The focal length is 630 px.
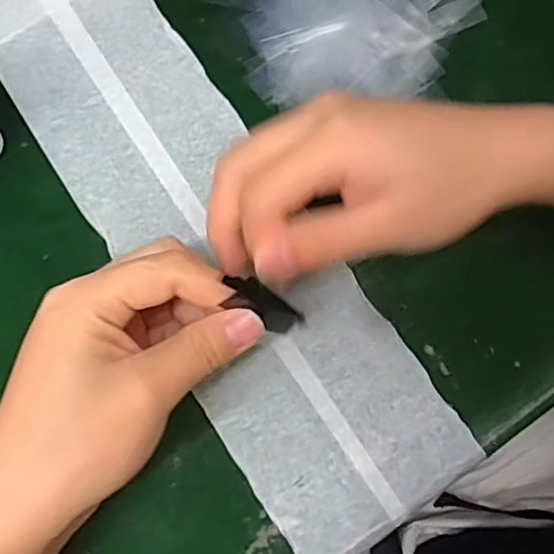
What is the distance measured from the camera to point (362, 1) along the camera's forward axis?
0.312 metres

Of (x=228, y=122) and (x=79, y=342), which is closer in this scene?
(x=79, y=342)

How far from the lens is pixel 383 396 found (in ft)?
0.947

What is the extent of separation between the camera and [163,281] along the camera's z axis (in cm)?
22.1

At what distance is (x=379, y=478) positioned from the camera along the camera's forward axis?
28.3 centimetres

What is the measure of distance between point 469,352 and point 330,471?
0.270 feet

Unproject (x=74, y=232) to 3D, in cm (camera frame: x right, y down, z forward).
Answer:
(-9.6, -2.2, 30.2)

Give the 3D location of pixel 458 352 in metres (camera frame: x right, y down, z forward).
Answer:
(0.084, 0.034, 0.291)

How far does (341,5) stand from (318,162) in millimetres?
138

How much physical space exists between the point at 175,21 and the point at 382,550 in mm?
359

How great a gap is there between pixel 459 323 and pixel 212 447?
12.5cm

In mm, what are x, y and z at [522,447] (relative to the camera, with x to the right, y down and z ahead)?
(177, 121, 461)

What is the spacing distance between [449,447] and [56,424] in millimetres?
169

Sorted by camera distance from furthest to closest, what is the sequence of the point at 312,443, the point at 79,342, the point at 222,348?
the point at 312,443, the point at 222,348, the point at 79,342

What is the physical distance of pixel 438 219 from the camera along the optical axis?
224 millimetres

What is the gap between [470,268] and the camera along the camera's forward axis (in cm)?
29.6

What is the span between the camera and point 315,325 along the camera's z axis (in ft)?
0.967

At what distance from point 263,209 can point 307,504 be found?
0.449 feet

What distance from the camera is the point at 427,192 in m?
0.221

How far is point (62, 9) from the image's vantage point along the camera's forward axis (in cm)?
31.9

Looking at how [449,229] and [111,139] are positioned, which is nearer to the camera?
[449,229]

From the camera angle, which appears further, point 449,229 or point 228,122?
point 228,122

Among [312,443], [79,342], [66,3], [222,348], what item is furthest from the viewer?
[66,3]
